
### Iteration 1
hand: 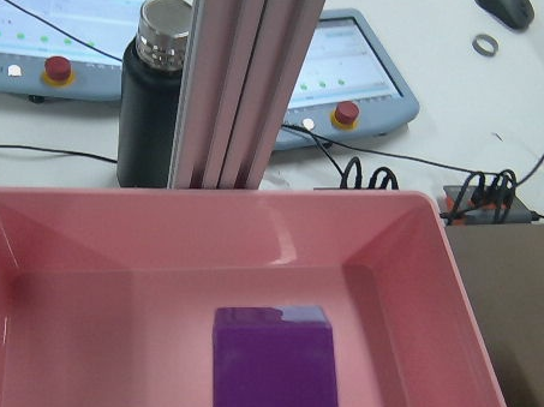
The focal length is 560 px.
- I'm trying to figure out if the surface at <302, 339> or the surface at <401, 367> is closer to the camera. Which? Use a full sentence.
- Of the surface at <302, 339> and the surface at <401, 367>, the camera is closer to the surface at <302, 339>.
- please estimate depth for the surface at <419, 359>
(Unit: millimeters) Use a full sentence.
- The distance from the camera to the surface at <419, 359> is 431 mm.
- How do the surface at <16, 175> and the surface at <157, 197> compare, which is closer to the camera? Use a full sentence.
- The nearer to the camera, of the surface at <16, 175> and the surface at <157, 197>, is the surface at <157, 197>.
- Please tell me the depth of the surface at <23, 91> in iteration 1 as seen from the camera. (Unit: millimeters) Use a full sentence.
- From the lens, the surface at <23, 91> in iteration 1 is about 645 mm away.
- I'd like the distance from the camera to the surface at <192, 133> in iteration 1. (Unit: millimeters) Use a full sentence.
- The estimated depth of the surface at <192, 133> in iteration 1 from the camera is 341 mm.

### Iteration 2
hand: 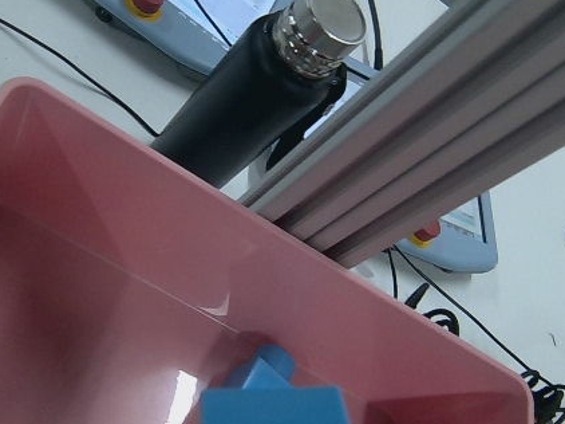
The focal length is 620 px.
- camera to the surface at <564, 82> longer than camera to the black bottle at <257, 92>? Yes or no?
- no
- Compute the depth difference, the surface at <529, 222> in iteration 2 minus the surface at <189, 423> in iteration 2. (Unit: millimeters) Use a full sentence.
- The extra depth of the surface at <529, 222> in iteration 2 over the surface at <189, 423> in iteration 2 is 529 mm.
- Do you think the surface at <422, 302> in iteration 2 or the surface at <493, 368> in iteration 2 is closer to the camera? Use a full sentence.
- Of the surface at <493, 368> in iteration 2 and the surface at <422, 302> in iteration 2, the one nearer the lens is the surface at <493, 368> in iteration 2.
